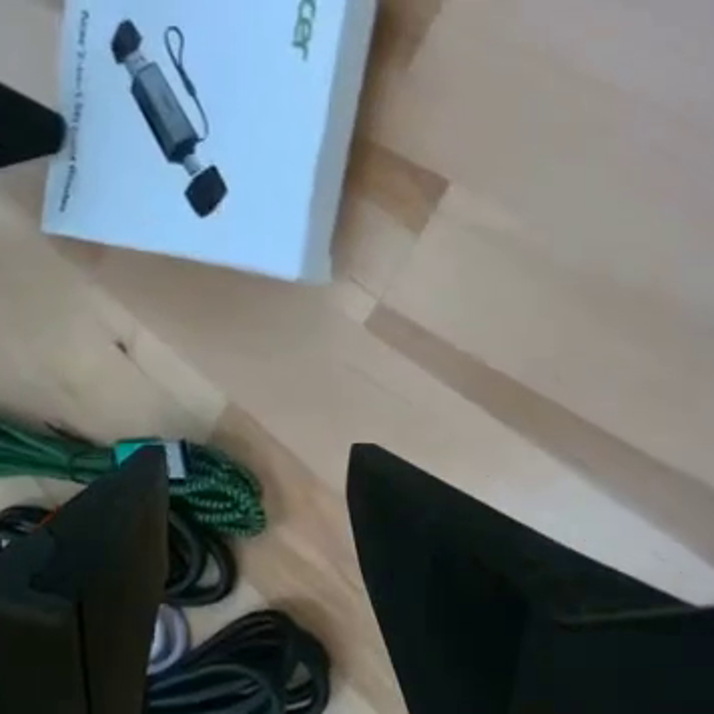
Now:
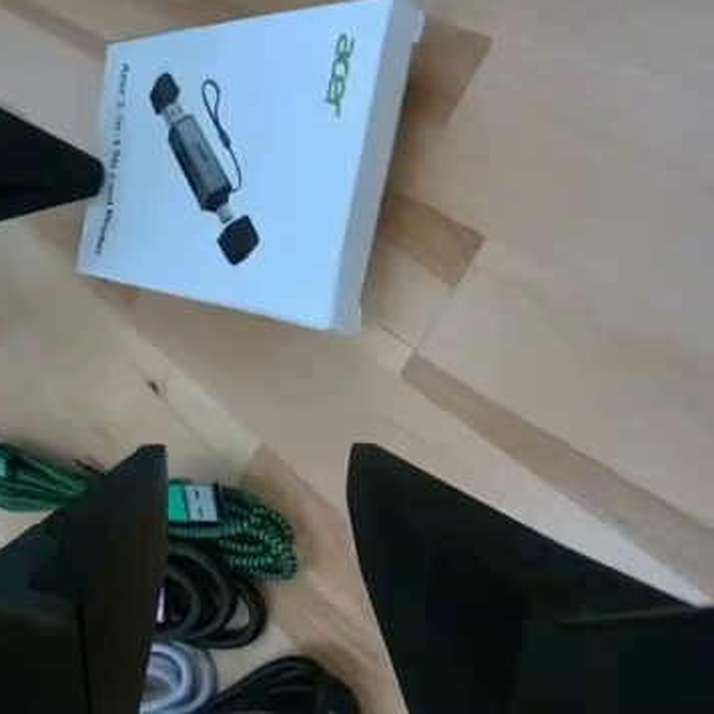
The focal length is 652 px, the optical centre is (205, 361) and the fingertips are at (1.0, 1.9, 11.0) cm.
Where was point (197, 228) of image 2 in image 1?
[163, 181]
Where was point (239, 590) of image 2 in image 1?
[209, 547]
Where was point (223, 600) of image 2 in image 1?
[193, 557]
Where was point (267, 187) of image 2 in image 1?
[234, 135]
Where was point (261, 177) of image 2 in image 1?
[227, 125]
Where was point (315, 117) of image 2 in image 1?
[281, 62]
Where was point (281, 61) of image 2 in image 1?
[245, 4]
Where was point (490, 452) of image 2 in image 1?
[457, 402]
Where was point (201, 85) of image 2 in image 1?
[164, 31]
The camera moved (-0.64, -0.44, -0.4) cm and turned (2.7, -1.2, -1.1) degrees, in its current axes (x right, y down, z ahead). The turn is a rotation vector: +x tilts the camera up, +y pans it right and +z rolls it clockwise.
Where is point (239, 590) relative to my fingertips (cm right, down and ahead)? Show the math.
Same point in image 1: (209, 547)
Lens distortion: small
Without the rotation = (209, 547) rotated by (-2.7, 1.2, 1.1) degrees = (219, 581)
Disparity in x = 219 - 239 = -20 px
Pixels from centre = 219 - 205 = 14 px
Depth = (focal length · move right - pixels from centre · move ahead) / disparity = (652 · (-0.64) - 14 · (-0.4)) / (-20) = (-417.28 - (-5.6)) / (-20) = -411.68 / (-20) = 20.6 cm
Right of the camera = (x - centre x) · depth / focal length = (239 - 205) · 20.6 / 652 = 1.1 cm
Down from the camera = (y - centre y) · depth / focal length = (590 - 361) · 20.6 / 652 = 7.2 cm
From the fingertips = (right, down, depth) - fingertips = (1.1, 7.2, 20.6) - (1.0, 1.9, 11.0) = (0.1, 5.3, 9.6) cm
Between the fingers? no
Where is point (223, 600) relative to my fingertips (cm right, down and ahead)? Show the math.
Same point in image 1: (193, 557)
Lens distortion: small
Without the rotation = (193, 557) rotated by (-2.7, 1.2, 1.1) degrees = (202, 591)
Disparity in x = 202 - 223 = -21 px
Pixels from centre = 202 - 205 = -3 px
Depth = (focal length · move right - pixels from centre · move ahead) / disparity = (652 · (-0.64) - (-3) · (-0.4)) / (-21) = (-417.28 - 1.2) / (-21) = -418.48 / (-21) = 19.9 cm
Right of the camera = (x - centre x) · depth / focal length = (223 - 205) · 19.9 / 652 = 0.5 cm
Down from the camera = (y - centre y) · depth / focal length = (600 - 361) · 19.9 / 652 = 7.3 cm
From the fingertips = (right, down, depth) - fingertips = (0.5, 7.3, 19.9) - (1.0, 1.9, 11.0) = (-0.5, 5.4, 8.9) cm
Between the fingers? no
